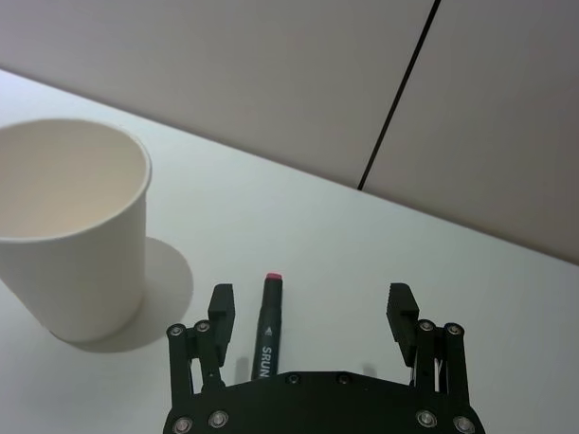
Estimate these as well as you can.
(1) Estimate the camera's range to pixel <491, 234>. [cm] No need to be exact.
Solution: Approximately 38 centimetres.
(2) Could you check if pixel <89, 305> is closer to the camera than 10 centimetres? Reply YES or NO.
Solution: NO
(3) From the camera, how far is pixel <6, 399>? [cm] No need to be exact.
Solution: 20 centimetres, roughly.
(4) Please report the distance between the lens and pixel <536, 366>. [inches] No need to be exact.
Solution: The camera is 11 inches from pixel <536, 366>.
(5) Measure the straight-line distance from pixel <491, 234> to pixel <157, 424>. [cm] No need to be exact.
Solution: 35 centimetres
